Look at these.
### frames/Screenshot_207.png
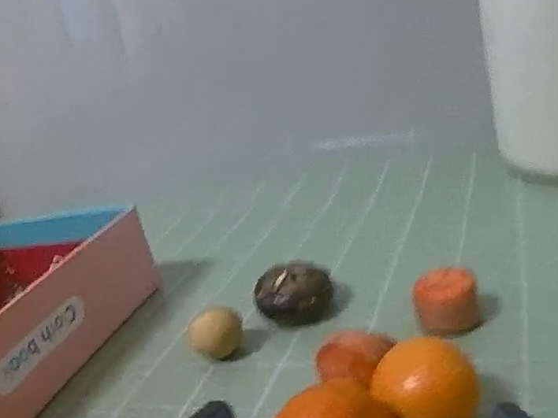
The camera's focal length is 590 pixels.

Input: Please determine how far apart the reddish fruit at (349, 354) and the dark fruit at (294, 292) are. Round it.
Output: ~8 cm
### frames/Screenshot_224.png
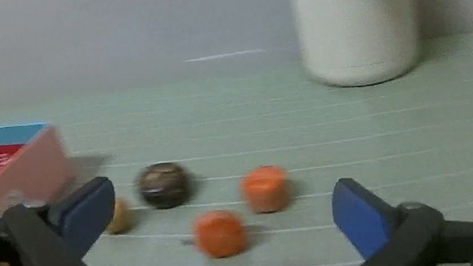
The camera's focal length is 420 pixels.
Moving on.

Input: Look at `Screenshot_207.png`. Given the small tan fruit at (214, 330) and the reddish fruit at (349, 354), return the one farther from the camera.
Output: Farther: the small tan fruit
